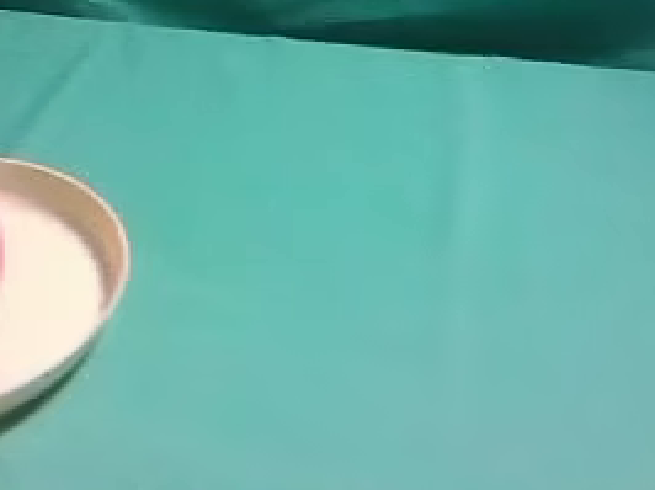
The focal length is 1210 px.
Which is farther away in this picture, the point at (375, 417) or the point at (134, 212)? Of the point at (375, 417) and the point at (134, 212), the one with the larger depth is the point at (134, 212).
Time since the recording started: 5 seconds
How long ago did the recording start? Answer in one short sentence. The recording started 5 seconds ago.
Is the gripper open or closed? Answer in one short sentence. I can't tell, because no gripper is visible in the photo.
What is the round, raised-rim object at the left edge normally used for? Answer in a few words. Holding or serving food
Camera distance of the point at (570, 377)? Measured from the camera, the point at (570, 377) is 51.5 centimetres away.
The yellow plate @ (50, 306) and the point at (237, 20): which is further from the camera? Comparing the point at (237, 20) and the yellow plate @ (50, 306), the more distant object is the point at (237, 20).
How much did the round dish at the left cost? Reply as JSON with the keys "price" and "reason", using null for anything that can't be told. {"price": null, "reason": "The photo doesn't show what the dish cost."}
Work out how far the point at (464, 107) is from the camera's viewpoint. The distance from the camera to the point at (464, 107) is 69.0 centimetres.
